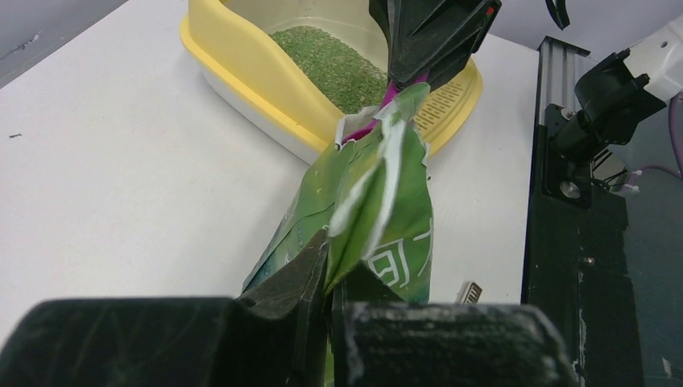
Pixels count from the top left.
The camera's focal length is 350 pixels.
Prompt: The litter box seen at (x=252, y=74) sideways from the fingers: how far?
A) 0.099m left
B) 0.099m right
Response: A

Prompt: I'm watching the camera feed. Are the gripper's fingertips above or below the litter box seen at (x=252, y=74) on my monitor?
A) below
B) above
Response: A

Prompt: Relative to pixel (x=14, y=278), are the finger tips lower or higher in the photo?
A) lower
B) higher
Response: B

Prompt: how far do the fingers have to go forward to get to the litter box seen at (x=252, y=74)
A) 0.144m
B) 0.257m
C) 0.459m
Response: B

